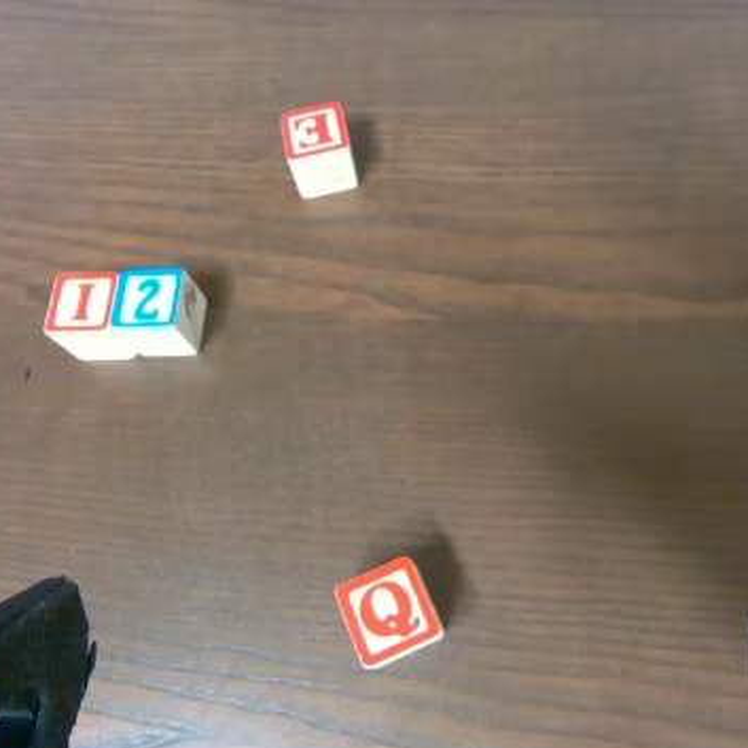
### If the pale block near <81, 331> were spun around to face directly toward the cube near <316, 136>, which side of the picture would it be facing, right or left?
Right.

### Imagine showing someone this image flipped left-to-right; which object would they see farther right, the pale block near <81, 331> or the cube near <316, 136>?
The pale block.

